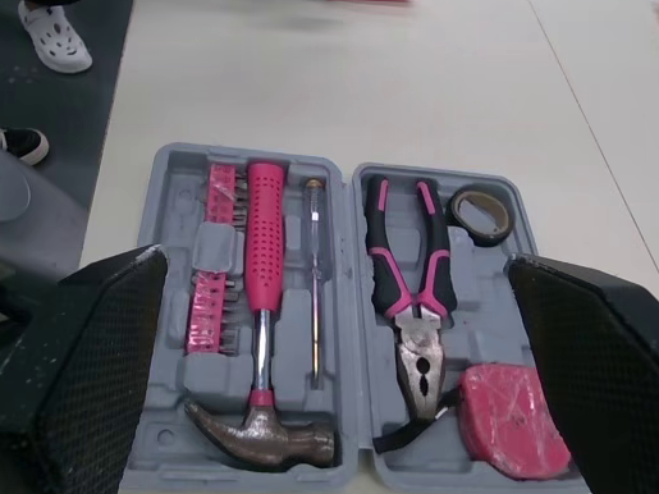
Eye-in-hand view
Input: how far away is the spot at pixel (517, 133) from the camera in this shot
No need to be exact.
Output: 41 cm
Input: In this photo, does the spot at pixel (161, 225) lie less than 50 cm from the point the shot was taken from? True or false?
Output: True
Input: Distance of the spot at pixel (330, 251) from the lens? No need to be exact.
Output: 30 cm
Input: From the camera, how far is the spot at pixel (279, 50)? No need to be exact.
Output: 41 cm
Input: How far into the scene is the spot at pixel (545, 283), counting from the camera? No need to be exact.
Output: 9 cm
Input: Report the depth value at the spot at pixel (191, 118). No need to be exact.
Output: 36 cm
